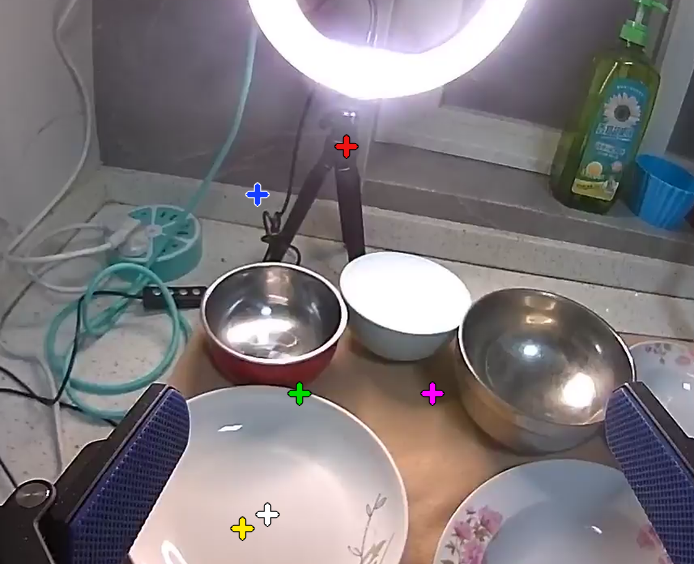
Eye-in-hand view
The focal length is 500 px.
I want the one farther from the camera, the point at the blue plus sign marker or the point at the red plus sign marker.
point at the blue plus sign marker
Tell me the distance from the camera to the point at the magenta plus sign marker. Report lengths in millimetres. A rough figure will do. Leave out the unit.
403
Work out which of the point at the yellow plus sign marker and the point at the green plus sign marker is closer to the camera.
point at the yellow plus sign marker
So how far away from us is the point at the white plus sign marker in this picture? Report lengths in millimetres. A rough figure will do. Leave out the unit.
302
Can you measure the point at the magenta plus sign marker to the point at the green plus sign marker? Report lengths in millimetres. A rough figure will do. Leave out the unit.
118
